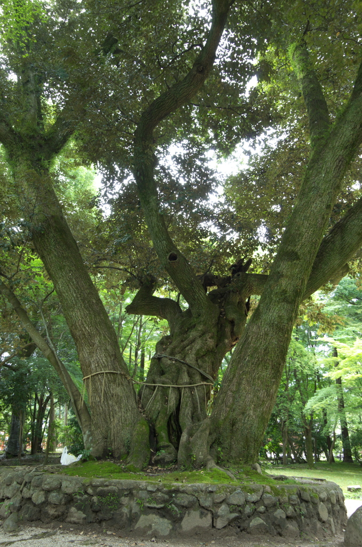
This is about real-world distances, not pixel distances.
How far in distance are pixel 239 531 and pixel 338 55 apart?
6.56 m

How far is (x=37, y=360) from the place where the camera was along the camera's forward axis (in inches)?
419

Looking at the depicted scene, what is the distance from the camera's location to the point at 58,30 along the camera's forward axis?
28.0 ft

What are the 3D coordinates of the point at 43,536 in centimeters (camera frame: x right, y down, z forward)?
(-129, 246, 342)

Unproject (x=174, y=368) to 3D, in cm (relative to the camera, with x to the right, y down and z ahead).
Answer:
(-10, 147, 562)

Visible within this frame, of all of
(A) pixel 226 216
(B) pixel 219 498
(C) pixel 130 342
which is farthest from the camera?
(C) pixel 130 342

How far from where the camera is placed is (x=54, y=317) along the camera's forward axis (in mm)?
10078

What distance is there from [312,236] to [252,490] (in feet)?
10.4

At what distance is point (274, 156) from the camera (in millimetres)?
8133

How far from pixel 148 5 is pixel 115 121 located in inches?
78.7

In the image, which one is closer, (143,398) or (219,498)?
(219,498)

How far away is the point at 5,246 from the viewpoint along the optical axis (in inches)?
215

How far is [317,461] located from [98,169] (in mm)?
17346

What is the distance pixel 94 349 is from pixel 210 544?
2.74 metres

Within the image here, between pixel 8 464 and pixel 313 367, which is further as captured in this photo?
pixel 313 367

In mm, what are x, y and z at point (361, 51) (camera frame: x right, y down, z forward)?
(2625, -3230, 5301)

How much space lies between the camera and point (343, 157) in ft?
17.0

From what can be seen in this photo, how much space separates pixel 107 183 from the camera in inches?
326

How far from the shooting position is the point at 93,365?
5.04m

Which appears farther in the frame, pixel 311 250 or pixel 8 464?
pixel 8 464

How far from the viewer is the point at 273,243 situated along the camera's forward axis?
790cm

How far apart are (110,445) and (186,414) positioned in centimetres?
105

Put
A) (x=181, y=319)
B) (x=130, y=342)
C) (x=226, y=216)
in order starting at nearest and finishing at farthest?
(x=181, y=319) < (x=226, y=216) < (x=130, y=342)
